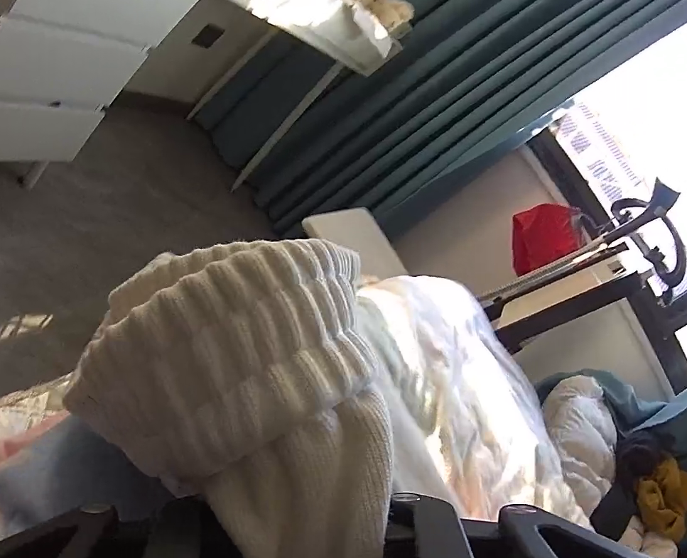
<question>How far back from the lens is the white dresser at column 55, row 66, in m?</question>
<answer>0.85</answer>
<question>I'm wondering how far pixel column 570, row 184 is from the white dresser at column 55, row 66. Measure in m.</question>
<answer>1.54</answer>
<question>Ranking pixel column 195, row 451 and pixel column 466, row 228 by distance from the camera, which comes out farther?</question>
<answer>pixel column 466, row 228</answer>
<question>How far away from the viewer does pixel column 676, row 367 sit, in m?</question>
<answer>1.61</answer>
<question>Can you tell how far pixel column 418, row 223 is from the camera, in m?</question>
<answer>1.86</answer>
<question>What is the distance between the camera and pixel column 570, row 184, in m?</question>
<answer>1.67</answer>
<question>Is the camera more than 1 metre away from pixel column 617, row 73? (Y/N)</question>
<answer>Y</answer>
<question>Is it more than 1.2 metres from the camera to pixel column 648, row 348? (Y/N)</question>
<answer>Y</answer>
